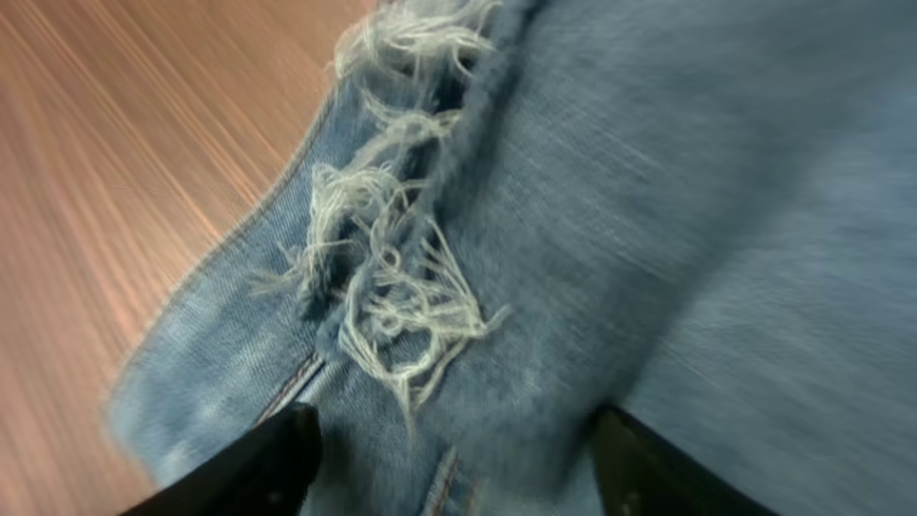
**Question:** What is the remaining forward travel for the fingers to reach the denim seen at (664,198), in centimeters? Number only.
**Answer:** 5.0

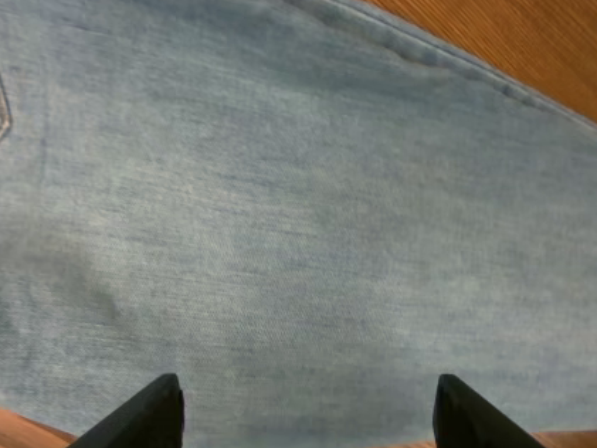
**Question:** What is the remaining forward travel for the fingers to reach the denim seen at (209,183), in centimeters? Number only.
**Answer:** 13.9

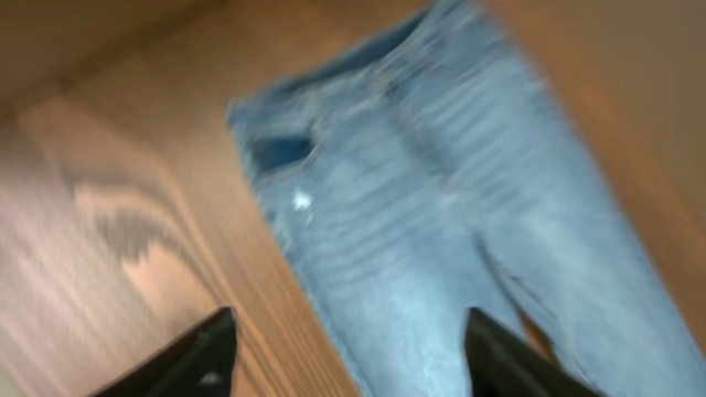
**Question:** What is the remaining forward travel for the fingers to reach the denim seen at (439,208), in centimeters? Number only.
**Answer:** 34.9

